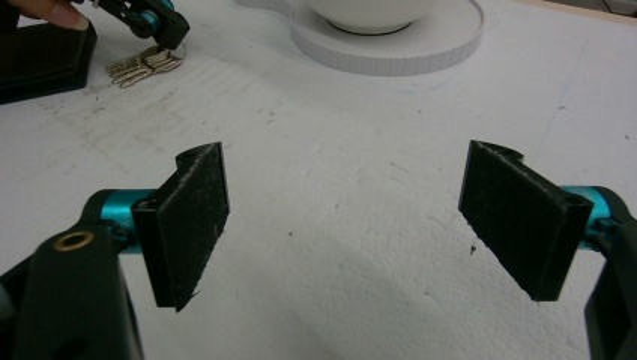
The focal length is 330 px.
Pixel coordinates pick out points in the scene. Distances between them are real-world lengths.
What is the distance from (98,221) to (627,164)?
0.244 meters

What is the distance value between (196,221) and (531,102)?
22.6cm

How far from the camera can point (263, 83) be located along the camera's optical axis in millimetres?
244

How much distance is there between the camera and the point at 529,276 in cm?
7.8

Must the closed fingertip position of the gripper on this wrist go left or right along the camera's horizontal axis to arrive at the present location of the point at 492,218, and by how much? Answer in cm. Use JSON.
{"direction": "right", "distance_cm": 4.1}

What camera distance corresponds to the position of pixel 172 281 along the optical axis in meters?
0.072

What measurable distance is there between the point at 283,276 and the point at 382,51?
0.592 feet

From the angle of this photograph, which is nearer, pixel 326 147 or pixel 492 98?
pixel 326 147

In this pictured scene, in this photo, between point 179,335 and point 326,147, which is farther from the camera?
point 326,147

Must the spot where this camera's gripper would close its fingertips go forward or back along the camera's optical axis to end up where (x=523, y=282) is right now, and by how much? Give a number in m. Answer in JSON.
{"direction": "back", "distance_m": 0.032}

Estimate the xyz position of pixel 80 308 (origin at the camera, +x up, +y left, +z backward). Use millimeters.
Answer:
(-20, 37, -50)

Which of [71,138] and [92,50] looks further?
[92,50]

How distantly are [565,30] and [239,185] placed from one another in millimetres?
304

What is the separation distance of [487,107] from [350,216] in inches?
5.01

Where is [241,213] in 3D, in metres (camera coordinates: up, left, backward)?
(-0.018, 0.039, -0.167)

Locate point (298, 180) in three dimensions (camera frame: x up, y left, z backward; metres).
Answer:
(-0.001, 0.011, -0.180)

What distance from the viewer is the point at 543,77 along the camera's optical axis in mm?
235

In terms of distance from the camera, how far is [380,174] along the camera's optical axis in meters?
0.180

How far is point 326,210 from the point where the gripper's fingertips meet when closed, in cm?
5.4

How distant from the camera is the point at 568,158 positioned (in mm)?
182

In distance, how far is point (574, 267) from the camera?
0.139 metres

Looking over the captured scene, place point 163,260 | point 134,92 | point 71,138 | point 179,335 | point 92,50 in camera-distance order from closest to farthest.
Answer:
1. point 163,260
2. point 179,335
3. point 71,138
4. point 134,92
5. point 92,50

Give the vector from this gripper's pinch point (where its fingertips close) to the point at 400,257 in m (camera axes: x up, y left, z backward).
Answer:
(-0.029, -0.028, -0.035)

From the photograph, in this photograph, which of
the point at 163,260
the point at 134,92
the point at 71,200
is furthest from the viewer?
the point at 134,92

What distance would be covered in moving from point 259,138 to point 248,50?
11.5 centimetres

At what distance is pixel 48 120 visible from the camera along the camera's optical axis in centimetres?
22.5

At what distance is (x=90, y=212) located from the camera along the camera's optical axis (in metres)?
0.077
